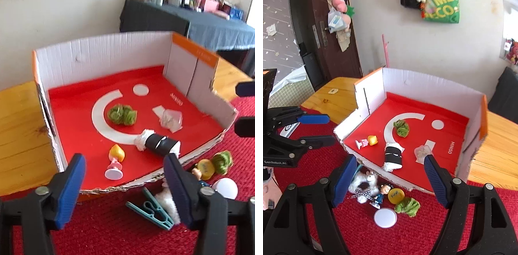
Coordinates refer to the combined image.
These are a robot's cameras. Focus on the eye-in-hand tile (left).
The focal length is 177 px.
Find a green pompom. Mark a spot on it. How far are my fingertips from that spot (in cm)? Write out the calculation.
Where the fingertips would meet: at (122, 154), depth ~ 13.1 cm
Green pompom: at (120, 114), depth ~ 28.4 cm
Forward = object depth - fingertip depth = 28.4 - 13.1 = 15.3 cm
Right of the fingertips ~ -0.4 cm
Down from the fingertips ~ -2.4 cm
Total distance = sqrt(forward**2 + right**2 + down**2) = sqrt(15.3**2 + (-0.4)**2 + (-2.4)**2) = 15.5 cm
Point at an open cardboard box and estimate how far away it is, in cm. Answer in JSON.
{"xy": [100, 50], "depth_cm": 31.2}
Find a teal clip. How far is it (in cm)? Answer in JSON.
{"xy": [149, 207], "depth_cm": 19.3}
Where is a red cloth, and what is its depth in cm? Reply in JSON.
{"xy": [124, 243], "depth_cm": 16.1}
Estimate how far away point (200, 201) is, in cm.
6.9
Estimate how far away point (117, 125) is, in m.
0.293
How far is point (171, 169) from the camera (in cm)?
9.7
